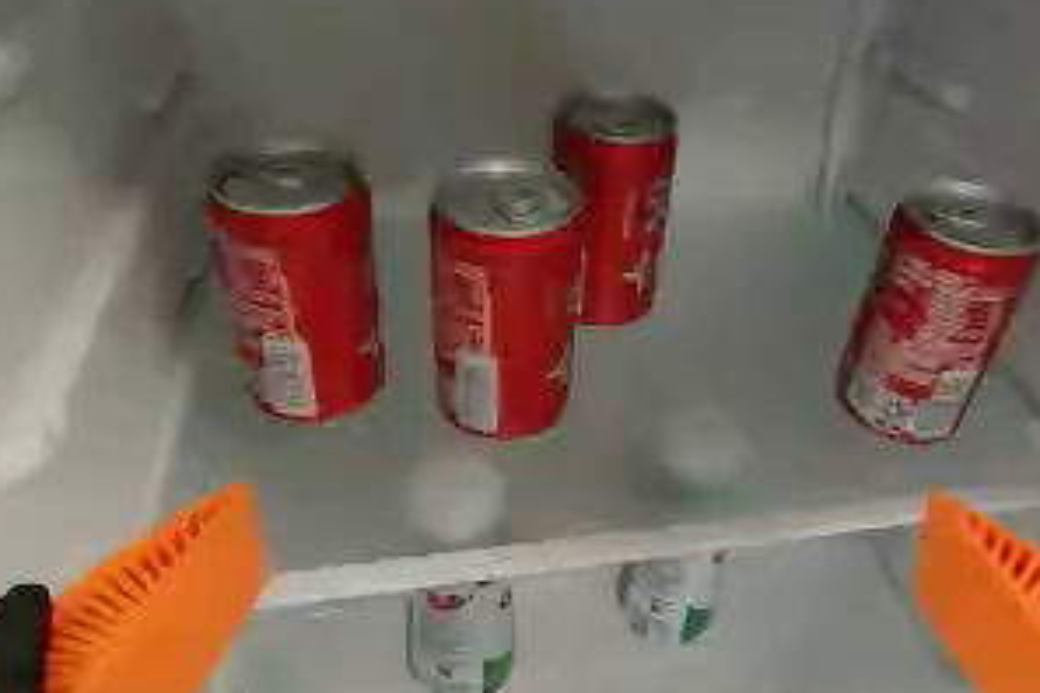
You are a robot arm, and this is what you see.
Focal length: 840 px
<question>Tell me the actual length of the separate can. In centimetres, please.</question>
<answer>11.2 cm</answer>
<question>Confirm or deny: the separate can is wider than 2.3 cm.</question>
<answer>yes</answer>
